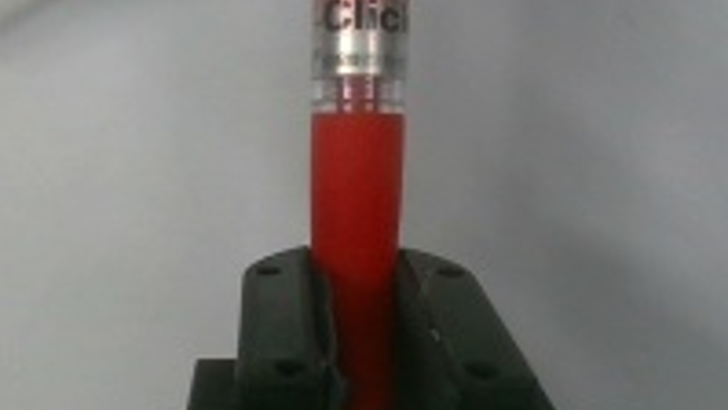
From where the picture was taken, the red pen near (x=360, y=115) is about 0.09m away.
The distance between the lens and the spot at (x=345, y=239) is 0.09m.
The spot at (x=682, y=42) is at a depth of 0.16m.
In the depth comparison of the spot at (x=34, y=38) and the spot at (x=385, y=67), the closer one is the spot at (x=385, y=67).
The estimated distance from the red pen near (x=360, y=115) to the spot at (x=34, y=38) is 0.10m.
